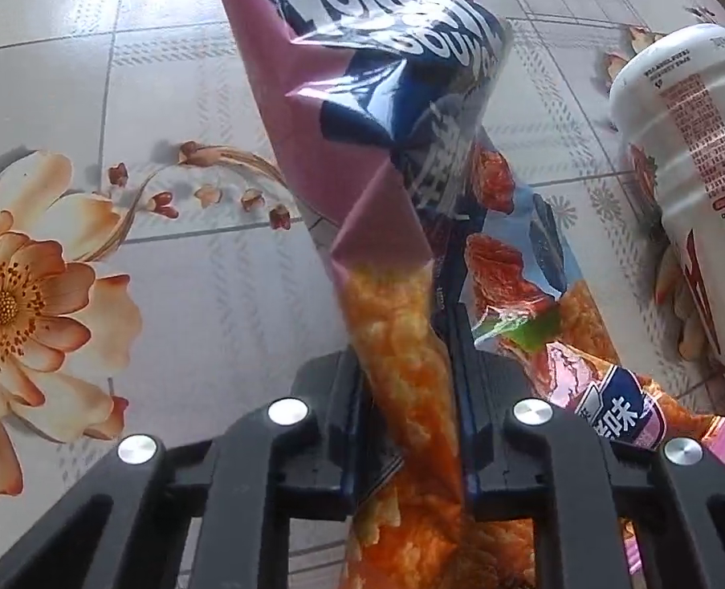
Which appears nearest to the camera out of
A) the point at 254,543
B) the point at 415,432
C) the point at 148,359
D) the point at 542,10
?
the point at 254,543

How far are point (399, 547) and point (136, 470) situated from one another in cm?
4.5

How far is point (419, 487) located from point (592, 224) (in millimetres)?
143

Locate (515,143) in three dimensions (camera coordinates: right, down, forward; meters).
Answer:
(0.062, -0.061, 0.187)

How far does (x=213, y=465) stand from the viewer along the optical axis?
7.8 cm

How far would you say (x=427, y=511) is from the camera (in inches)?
3.07

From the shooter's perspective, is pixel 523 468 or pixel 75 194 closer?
pixel 523 468

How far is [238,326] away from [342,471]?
78mm

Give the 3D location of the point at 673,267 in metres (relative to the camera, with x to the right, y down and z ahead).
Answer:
(0.131, -0.007, 0.181)

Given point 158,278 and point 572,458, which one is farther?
point 158,278

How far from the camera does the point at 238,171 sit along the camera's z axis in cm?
16.1

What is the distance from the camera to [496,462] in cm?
7.3

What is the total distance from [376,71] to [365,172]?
0.02m

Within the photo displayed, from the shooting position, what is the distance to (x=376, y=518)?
0.08 metres

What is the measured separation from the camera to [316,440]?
0.08 metres

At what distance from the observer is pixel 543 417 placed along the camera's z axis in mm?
76

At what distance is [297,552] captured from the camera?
12.5cm

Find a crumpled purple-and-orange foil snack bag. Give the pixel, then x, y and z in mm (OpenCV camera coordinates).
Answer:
(402,331), at (6, 6, 80)

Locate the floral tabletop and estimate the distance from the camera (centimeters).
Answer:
[105, 75], 16.2 centimeters
